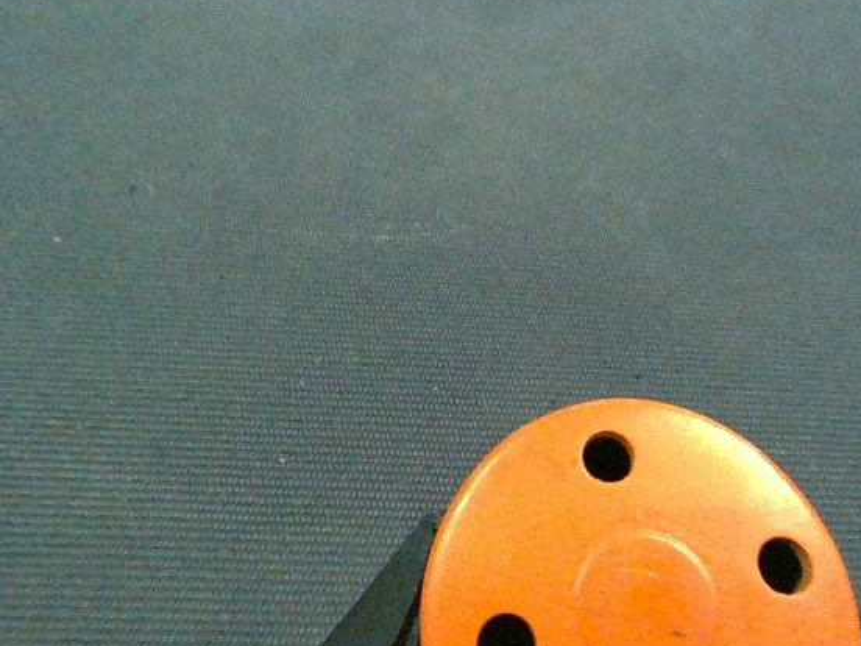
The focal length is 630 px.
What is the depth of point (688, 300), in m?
0.213
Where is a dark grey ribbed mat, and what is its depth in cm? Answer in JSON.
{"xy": [389, 212], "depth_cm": 22.2}
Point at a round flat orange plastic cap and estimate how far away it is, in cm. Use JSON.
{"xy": [643, 579], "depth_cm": 6.6}
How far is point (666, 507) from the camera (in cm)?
6.9
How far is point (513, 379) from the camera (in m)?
0.191
